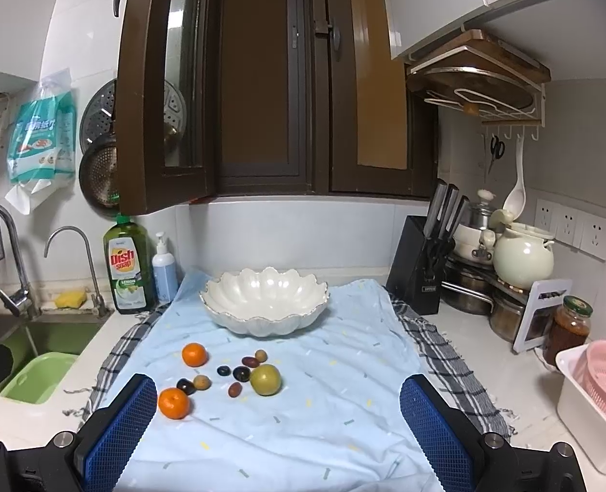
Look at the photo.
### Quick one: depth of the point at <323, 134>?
79.8 centimeters

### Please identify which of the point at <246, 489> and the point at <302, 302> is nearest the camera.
the point at <246, 489>

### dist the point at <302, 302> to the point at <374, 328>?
18.1 centimeters

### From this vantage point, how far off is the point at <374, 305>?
71.8 centimeters

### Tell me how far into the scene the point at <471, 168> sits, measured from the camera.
77.9 centimeters

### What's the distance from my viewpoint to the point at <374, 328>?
62.1 centimeters

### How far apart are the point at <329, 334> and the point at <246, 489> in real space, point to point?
37.4 centimeters

